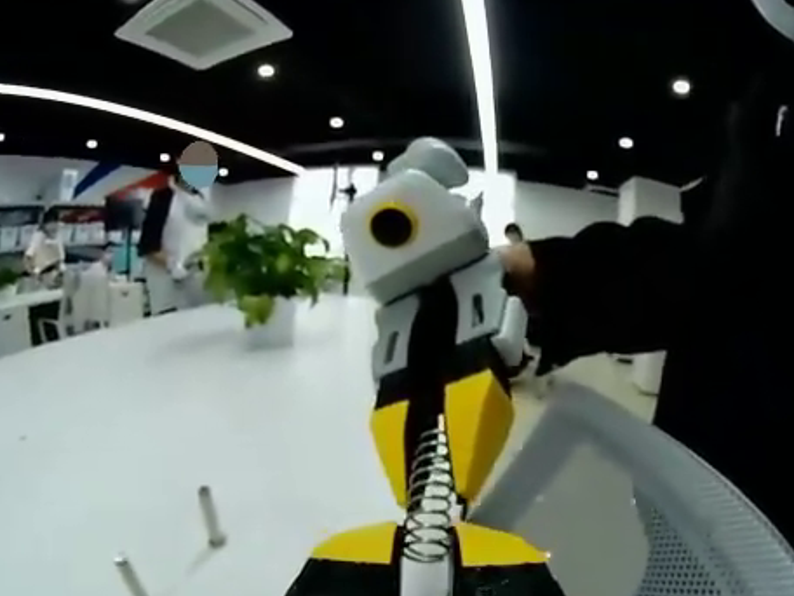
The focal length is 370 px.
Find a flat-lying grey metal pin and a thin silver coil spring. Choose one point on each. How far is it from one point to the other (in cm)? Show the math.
Flat-lying grey metal pin: at (216, 537), depth ≈ 23.9 cm
Thin silver coil spring: at (432, 499), depth ≈ 12.1 cm
Offset in the image plane ≈ 20.7 cm
Depth offset = 23.9 − 12.1 = 11.8 cm
Total distance = √(offset in the image plane² + depth offset²) = √(20.7² + 11.8²) = 23.8 cm
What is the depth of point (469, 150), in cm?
453.4
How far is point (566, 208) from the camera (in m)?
4.806
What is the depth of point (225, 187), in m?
4.777
